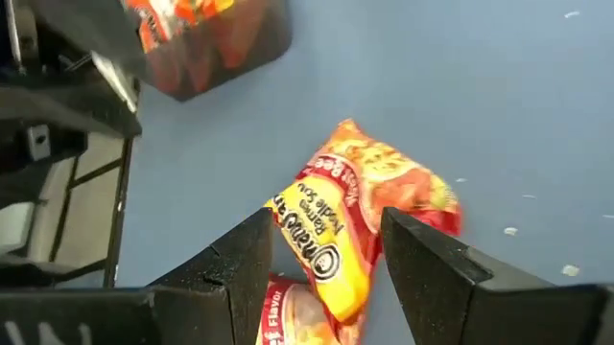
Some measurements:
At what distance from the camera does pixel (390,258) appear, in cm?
9.8 centimetres

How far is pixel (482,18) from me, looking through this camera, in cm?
26.5 centimetres

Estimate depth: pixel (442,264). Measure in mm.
69 millimetres

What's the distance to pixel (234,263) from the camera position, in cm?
6.6 centimetres

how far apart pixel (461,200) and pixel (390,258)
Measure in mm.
144 millimetres

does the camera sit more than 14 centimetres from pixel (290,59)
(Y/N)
Y

